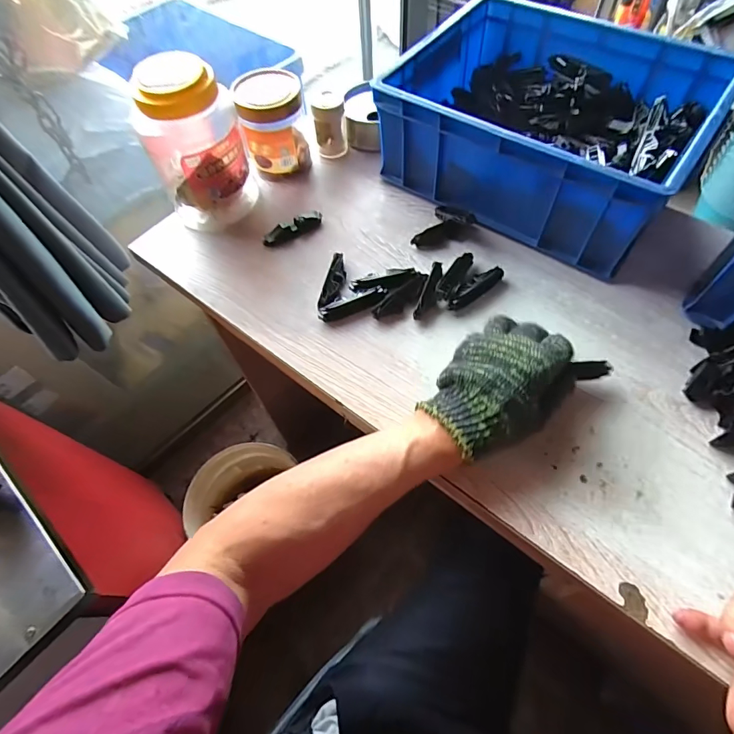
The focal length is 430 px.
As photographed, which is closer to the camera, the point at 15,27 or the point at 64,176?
the point at 15,27

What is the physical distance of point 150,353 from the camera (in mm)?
1301

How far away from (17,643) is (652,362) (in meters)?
0.661

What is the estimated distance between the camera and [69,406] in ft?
3.554

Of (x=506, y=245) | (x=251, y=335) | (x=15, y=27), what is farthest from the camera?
(x=15, y=27)

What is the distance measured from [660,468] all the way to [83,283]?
27.41 inches

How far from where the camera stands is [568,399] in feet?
1.353

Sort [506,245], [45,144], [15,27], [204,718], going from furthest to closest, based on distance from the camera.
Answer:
1. [45,144]
2. [15,27]
3. [506,245]
4. [204,718]

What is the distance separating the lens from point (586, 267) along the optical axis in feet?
1.622

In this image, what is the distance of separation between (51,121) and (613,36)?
918mm

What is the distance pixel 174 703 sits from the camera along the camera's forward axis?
216 mm

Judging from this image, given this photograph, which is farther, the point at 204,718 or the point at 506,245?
the point at 506,245

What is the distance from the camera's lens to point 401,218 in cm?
56.0

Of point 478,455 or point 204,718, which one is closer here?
point 204,718

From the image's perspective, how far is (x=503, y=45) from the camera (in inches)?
23.66

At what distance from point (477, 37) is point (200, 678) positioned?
76.4 centimetres

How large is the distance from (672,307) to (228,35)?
0.736 m

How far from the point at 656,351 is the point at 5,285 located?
0.714 metres

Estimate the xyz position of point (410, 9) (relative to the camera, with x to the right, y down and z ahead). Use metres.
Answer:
(0.088, -0.721, 0.868)

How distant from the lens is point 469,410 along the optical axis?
36.6 cm

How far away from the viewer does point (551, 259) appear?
1.687 ft

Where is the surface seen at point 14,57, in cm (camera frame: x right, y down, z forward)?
(-55.9, -49.1, 68.2)

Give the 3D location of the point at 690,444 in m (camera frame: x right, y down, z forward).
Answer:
(0.299, 0.072, 0.398)
